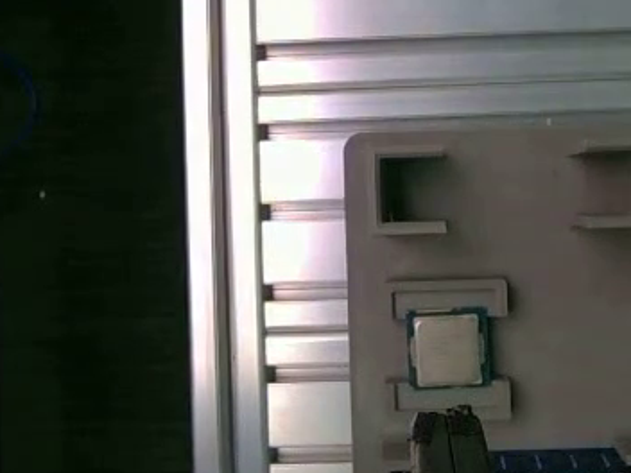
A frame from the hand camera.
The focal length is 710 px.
Q1. How wide is the small square silvery cpu at (447, 341) from the gripper's point of view, in metres?
A1. roughly 0.036 m

